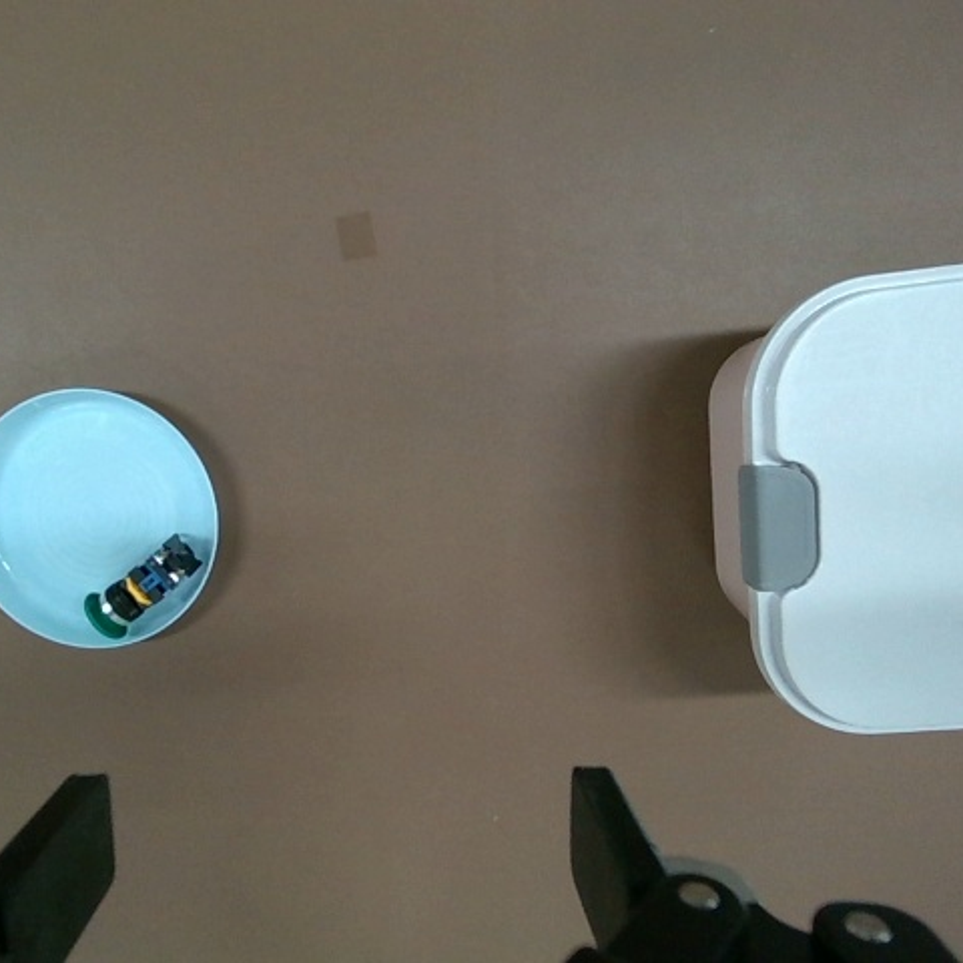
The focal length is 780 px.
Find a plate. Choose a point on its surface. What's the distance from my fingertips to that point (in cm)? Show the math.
Where the fingertips would meet: at (346, 784), depth ≈ 16.4 cm
Plate: at (83, 480), depth ≈ 55.7 cm
Ahead = object depth − fingertip depth = 55.7 − 16.4 = 39.3 cm
Right of the fingertips ≈ -21.4 cm
Down from the fingertips ≈ -6.9 cm
Straight-line distance = √(ahead² + right² + down²) = √(39.3² + (-21.4)² + (-6.9)²) = 45.3 cm
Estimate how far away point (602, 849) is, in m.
0.123
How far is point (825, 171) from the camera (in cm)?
51.0
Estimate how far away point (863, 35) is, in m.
0.498
